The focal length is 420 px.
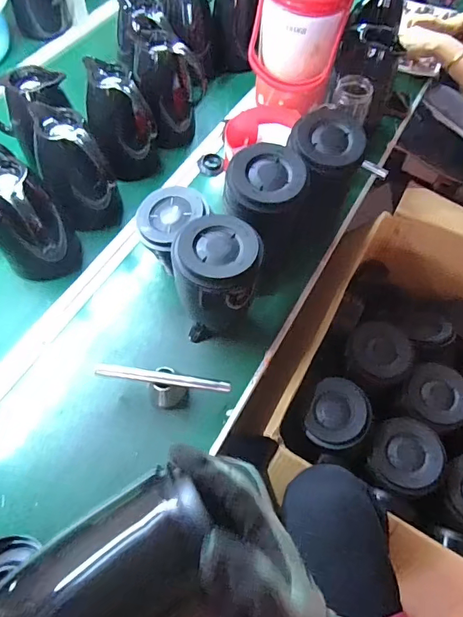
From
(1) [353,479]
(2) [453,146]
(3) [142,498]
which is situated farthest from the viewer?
(2) [453,146]

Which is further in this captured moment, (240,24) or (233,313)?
(240,24)

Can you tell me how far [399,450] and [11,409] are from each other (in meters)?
0.641

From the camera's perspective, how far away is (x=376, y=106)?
916mm

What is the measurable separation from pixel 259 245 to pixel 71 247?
388 mm

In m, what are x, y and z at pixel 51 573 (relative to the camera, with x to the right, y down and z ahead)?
(-0.118, 0.174, 0.273)

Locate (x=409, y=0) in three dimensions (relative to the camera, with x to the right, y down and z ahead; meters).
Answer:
(0.536, -0.928, 1.254)

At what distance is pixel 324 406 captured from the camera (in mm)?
725

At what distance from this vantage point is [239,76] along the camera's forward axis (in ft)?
3.427

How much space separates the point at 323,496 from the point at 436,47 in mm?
1063

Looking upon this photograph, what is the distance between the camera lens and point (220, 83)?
3.428 ft

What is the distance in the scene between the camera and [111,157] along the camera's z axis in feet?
2.648

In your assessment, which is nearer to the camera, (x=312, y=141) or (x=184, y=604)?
(x=184, y=604)

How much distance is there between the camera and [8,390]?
0.666 m

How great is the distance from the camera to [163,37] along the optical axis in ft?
2.607

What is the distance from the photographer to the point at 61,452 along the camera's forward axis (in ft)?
2.036

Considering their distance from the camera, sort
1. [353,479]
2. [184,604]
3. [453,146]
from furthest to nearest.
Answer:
[453,146], [353,479], [184,604]

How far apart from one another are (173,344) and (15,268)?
1.038ft

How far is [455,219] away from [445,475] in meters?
0.546

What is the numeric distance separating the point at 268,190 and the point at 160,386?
1.072 ft

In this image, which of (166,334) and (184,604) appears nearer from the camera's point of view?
(184,604)

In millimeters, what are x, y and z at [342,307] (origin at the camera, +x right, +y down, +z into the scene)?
(213, -2, 799)

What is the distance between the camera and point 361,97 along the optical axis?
832mm
